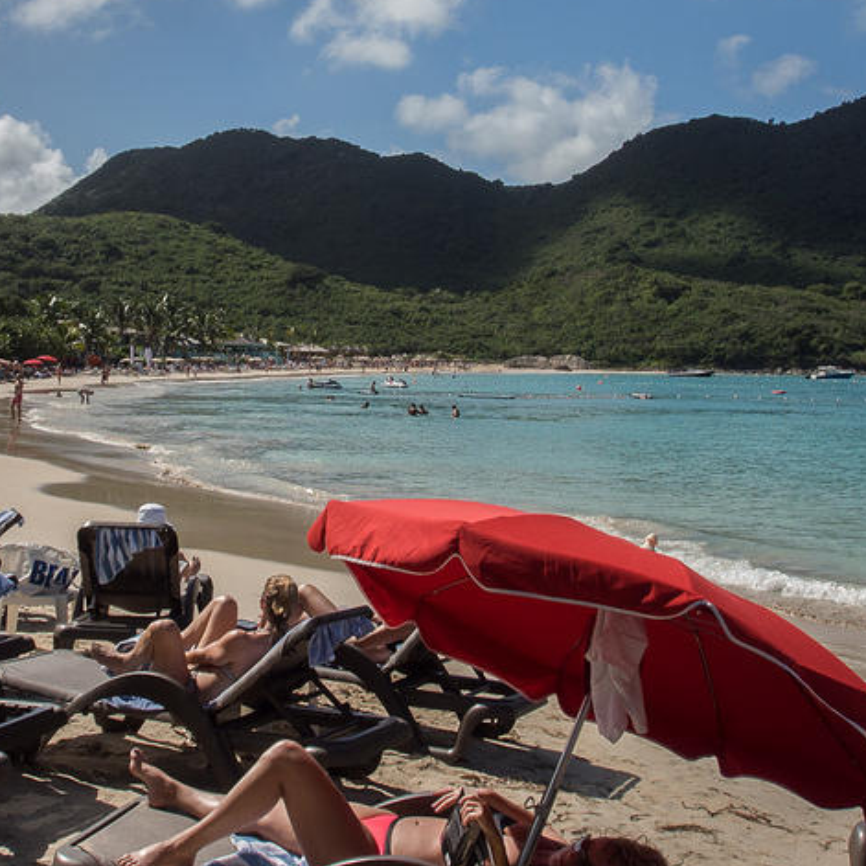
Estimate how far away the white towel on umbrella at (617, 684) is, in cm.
293.6
